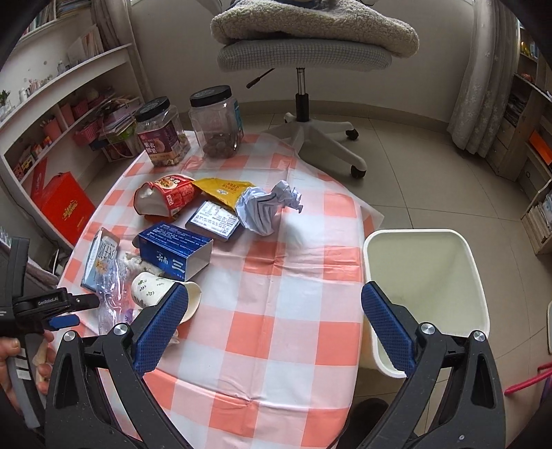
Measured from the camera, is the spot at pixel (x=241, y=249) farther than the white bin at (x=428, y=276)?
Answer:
nope
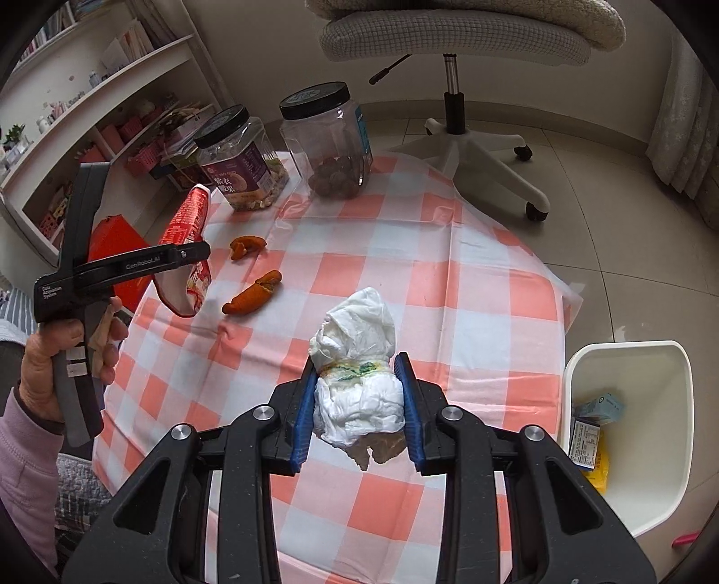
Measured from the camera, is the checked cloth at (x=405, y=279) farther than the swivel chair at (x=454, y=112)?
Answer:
nope
